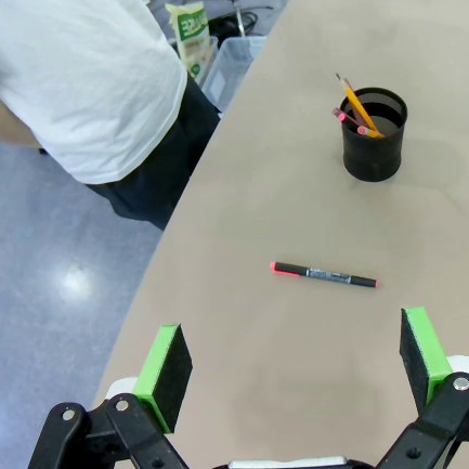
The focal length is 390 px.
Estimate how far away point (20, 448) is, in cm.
132.3
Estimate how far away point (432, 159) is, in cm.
53.0
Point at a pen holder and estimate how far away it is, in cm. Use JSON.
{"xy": [372, 159], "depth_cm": 48.7}
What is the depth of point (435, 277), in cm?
45.9
